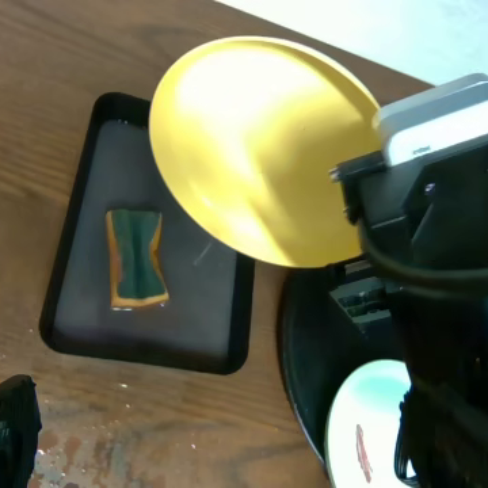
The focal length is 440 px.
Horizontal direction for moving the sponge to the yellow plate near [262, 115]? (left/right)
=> right
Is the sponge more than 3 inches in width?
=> No
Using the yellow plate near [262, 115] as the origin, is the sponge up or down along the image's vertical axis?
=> down
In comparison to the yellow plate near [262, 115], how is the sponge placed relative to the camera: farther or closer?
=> farther
